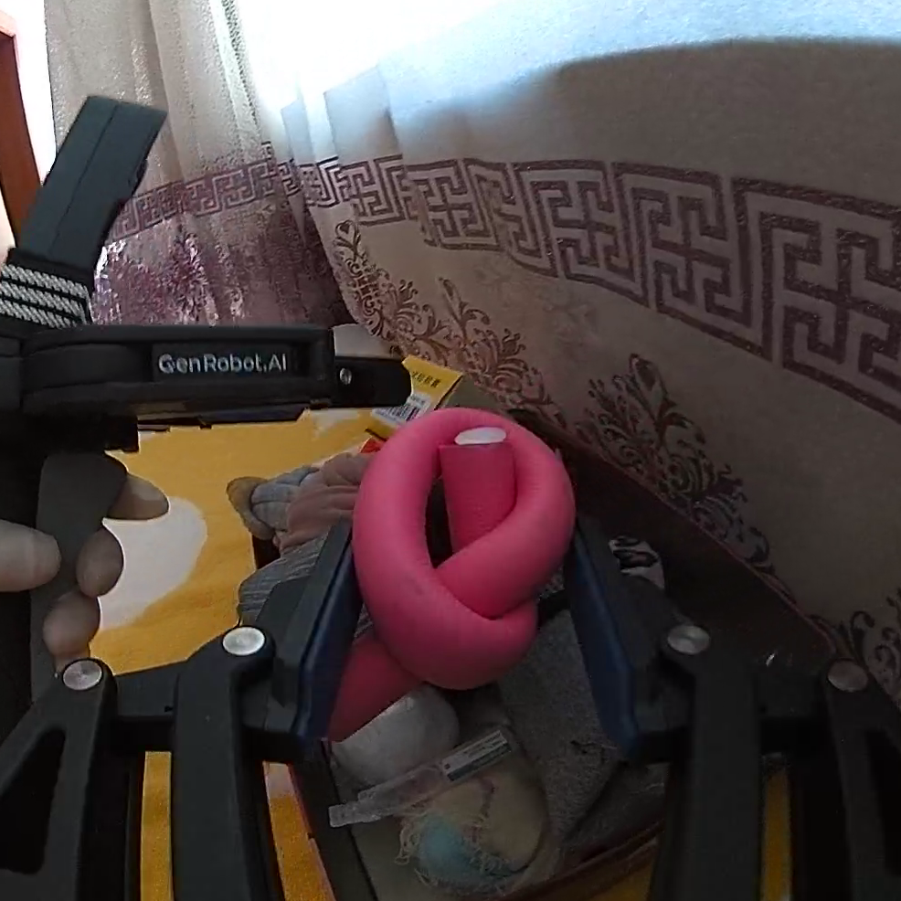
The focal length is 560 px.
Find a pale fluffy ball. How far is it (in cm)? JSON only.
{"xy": [466, 835], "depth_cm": 12.8}
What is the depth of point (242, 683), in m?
0.07
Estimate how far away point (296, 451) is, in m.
0.46
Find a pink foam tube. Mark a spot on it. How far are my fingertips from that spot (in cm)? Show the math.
Where the fingertips would meet: at (467, 545), depth ~ 12.9 cm
Pink foam tube: at (466, 552), depth ~ 9.9 cm
Forward = object depth - fingertip depth = 9.9 - 12.9 = -3.0 cm
Right of the fingertips ~ 0.0 cm
Down from the fingertips ~ -0.7 cm
Distance = sqrt(forward**2 + right**2 + down**2) = sqrt((-3.0)**2 + 0.0**2 + (-0.7)**2) = 3.1 cm
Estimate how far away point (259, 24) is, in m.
0.55
